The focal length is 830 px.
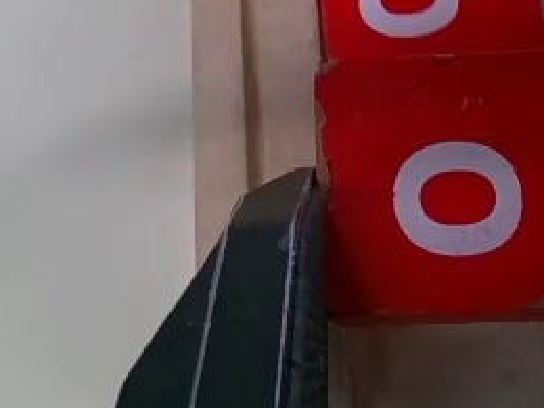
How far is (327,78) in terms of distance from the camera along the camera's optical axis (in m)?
0.10

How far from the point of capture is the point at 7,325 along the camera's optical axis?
109mm

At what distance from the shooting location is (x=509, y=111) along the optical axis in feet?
0.31

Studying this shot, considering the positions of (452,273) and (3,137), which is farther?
(3,137)

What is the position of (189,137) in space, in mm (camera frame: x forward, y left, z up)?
(115, 11, 9)

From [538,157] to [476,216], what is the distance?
10 millimetres

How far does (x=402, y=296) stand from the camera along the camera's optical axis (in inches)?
3.50

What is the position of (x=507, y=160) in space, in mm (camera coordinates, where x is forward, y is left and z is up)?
(91, -27, 5)

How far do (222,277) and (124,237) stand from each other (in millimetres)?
41

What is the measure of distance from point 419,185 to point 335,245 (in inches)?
0.46

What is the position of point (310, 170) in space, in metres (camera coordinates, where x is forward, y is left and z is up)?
(0.095, -0.005, 0.004)

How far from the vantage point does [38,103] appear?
11.9 centimetres

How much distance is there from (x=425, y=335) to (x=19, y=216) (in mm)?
56

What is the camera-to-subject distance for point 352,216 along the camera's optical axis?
92 millimetres

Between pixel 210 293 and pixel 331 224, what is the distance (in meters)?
0.02

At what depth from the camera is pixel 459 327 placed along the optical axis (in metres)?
0.09

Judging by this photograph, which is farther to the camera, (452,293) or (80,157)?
(80,157)

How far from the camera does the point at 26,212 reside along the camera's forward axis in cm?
11.4

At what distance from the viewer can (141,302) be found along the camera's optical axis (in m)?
0.11
